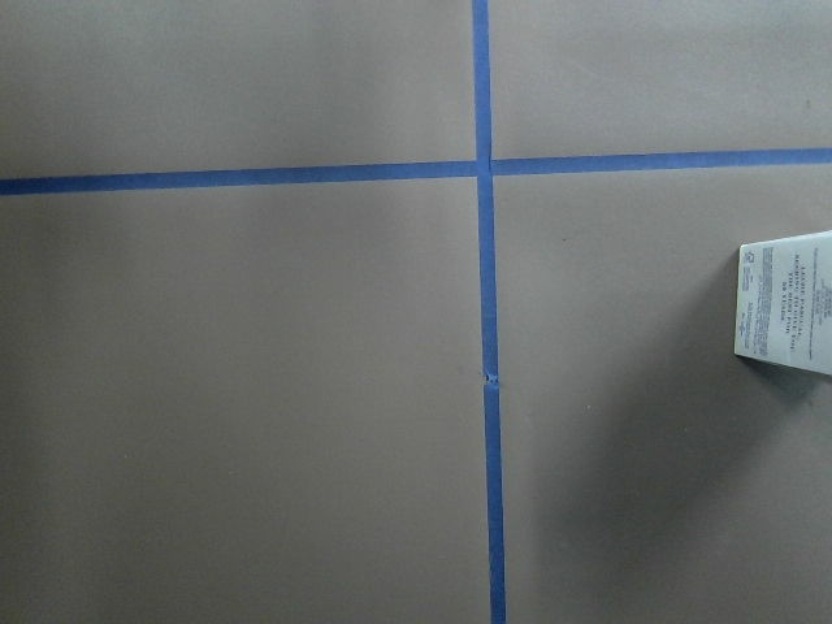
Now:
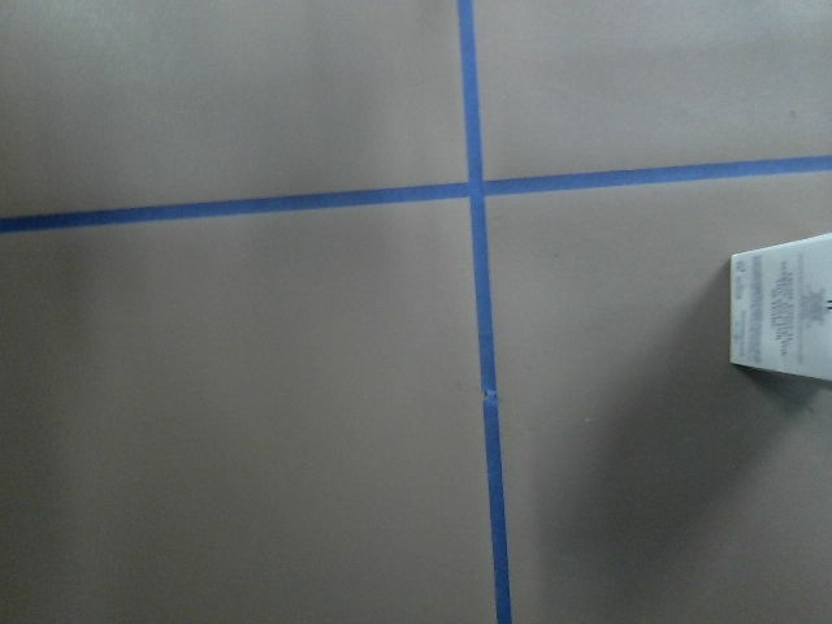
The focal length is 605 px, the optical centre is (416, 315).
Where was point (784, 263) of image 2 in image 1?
[797, 256]
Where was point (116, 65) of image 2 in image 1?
[106, 20]
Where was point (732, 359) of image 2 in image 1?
[736, 350]
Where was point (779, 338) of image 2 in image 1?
[788, 332]
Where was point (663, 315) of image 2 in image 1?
[669, 303]
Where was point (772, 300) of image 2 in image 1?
[783, 293]
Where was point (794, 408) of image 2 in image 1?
[793, 401]
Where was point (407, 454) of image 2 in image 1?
[405, 438]
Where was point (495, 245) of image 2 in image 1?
[502, 226]
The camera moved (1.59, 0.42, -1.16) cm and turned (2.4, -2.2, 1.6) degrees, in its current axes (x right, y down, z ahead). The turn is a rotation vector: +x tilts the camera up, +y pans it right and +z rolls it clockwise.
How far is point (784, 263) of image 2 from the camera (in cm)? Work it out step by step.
Same point in image 1: (797, 256)
Lens distortion: small
With the camera's turn undone = (797, 256) rotated by (-2.4, 2.2, -1.6) degrees = (827, 269)
Shift in x = 827 - 784 = 43 px
Pixels from centre = 827 - 416 = 411 px
Depth = (focal length × move right - pixels from centre × move ahead) / shift = (605 × 1.59 - 411 × (-1.16)) / 43 = (961.95 - (-476.76)) / 43 = 1438.71 / 43 = 33.5 cm
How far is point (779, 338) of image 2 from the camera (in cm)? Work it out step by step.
Same point in image 1: (788, 332)
Lens distortion: small
With the camera's turn undone = (788, 332) rotated by (-2.4, 2.2, -1.6) degrees = (822, 347)
Shift in x = 822 - 779 = 43 px
Pixels from centre = 822 - 416 = 406 px
Depth = (focal length × move right - pixels from centre × move ahead) / shift = (605 × 1.59 - 406 × (-1.16)) / 43 = (961.95 - (-470.96)) / 43 = 1432.91 / 43 = 33.3 cm
